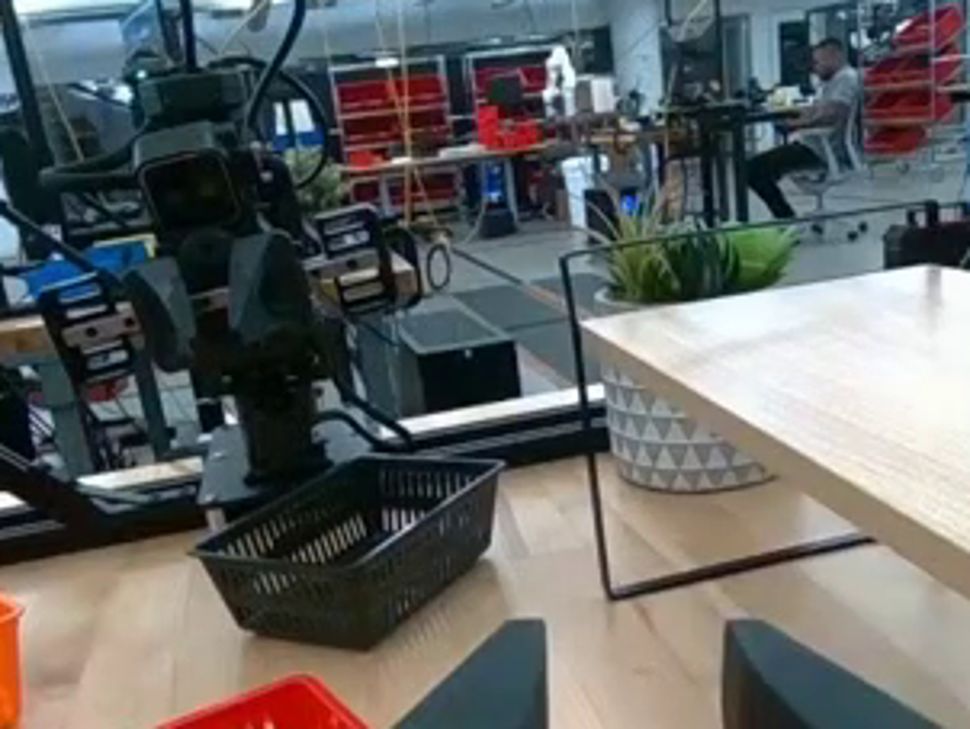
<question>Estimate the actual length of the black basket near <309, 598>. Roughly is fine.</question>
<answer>It's 159 mm long.</answer>
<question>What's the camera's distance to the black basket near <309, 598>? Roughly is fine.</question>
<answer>The depth is 529 mm.</answer>
